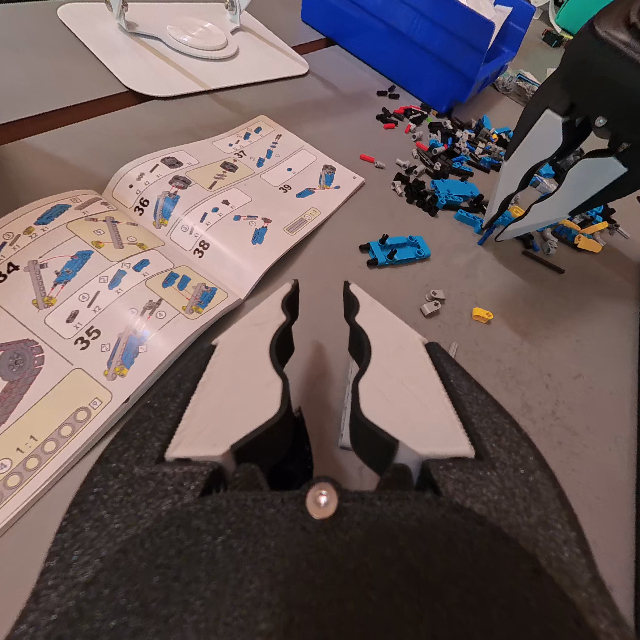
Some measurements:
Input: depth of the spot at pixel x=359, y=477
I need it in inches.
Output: 7 inches
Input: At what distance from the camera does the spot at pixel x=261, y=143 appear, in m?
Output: 0.27 metres
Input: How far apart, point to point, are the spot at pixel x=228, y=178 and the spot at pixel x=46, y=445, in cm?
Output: 20 centimetres
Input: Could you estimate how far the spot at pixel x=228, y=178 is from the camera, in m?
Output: 0.23 metres
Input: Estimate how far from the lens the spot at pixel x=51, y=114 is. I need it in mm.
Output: 232 millimetres
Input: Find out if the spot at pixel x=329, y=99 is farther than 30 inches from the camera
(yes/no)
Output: no
